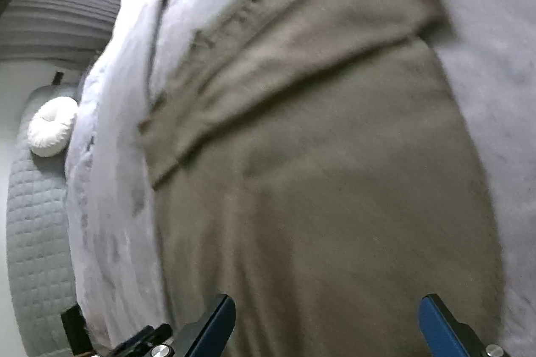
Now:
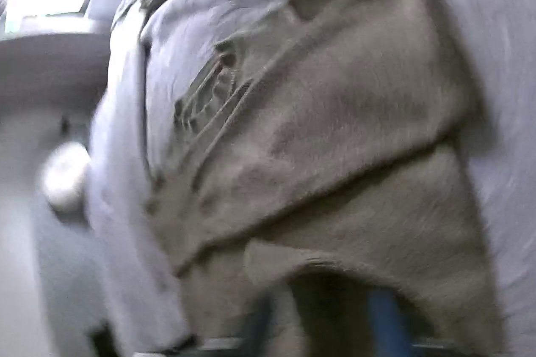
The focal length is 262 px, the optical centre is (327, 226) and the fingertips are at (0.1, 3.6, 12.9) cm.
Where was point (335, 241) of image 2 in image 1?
[328, 103]
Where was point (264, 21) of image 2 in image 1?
out of view
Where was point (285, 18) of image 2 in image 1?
out of view
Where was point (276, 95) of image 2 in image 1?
[293, 14]
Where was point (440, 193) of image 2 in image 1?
[415, 66]
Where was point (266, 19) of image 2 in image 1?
out of view
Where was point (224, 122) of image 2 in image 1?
[242, 37]
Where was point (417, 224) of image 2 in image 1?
[397, 85]
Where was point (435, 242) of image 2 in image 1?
[412, 95]
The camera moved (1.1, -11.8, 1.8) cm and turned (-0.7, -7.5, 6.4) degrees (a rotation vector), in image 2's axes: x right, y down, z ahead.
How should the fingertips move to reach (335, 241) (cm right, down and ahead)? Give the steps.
In image 1: (328, 103)
Lens distortion: too large to triangulate
Estimated depth ≈ 18.5 cm
Right of the camera = (x - centre x) * depth / focal length = (335 - 327) * 18.5 / 262 = 0.6 cm
Down from the camera = (y - centre y) * depth / focal length = (241 - 226) * 18.5 / 262 = 1.1 cm
Offset = (right, down, depth) - fingertips = (0.6, 1.1, 18.5) - (0.1, 3.6, 12.9) = (0.5, -2.5, 5.6) cm
Would the fingertips close on that exact spot? no
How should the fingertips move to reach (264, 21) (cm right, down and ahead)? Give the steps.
In image 1: out of view, so can't triangulate
Estimated depth ≈ 19.7 cm
Right of the camera ≈ -6.3 cm
Down from the camera ≈ -20.6 cm
Offset = (right, down, depth) - fingertips = (-6.3, -20.6, 19.7) - (0.1, 3.6, 12.9) = (-6.4, -24.2, 6.8) cm
Would the fingertips close on that exact spot? no
